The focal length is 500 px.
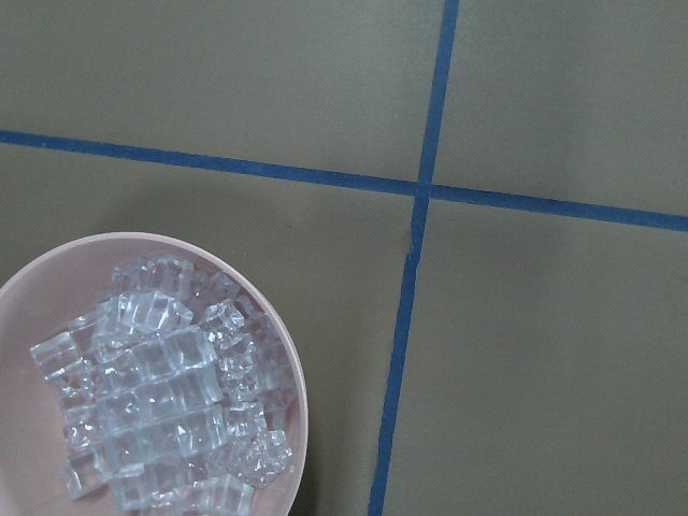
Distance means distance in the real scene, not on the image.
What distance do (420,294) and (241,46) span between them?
223mm

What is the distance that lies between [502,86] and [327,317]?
202 mm

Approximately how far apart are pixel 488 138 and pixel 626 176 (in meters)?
0.094

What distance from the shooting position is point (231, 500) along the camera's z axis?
30.4 centimetres

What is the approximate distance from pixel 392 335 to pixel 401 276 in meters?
0.042

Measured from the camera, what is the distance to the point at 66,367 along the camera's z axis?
321mm

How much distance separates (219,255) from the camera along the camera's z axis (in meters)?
0.363

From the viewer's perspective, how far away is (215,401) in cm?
30.1

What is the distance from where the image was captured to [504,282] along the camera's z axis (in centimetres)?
34.0

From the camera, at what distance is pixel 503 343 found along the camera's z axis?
33.8 cm

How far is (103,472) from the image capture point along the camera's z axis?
31.9cm

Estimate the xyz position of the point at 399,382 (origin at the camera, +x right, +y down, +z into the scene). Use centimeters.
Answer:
(3.8, 8.7, 34.5)

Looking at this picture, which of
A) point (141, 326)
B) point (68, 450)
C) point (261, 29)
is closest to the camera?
point (141, 326)

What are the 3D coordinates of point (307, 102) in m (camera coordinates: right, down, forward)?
(-0.027, -0.111, 0.359)

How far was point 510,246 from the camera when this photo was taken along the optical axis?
340mm

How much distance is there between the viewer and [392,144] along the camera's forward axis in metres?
0.351

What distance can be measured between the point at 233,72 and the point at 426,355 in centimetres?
24.7

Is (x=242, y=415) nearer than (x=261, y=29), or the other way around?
(x=242, y=415)

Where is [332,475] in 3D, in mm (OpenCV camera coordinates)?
(-9, 154, 348)

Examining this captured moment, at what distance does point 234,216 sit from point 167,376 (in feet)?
0.400

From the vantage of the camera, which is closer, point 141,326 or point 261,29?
point 141,326

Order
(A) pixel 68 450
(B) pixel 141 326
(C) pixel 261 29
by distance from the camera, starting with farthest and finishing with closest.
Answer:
(C) pixel 261 29, (A) pixel 68 450, (B) pixel 141 326

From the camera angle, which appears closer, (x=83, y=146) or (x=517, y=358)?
(x=517, y=358)
